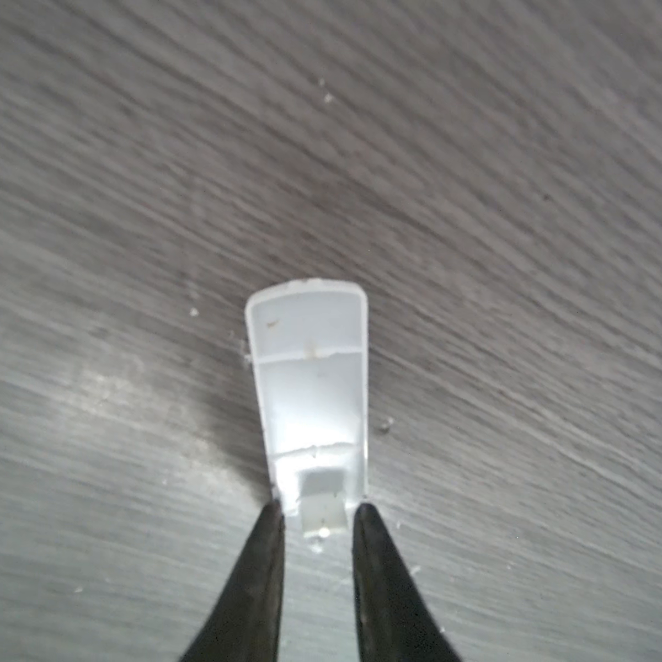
[request] How far to go forward till I'm level with the small white plastic cover at (308, 318)? (Unit: centimeters)
[reply] Around 1.0 centimetres
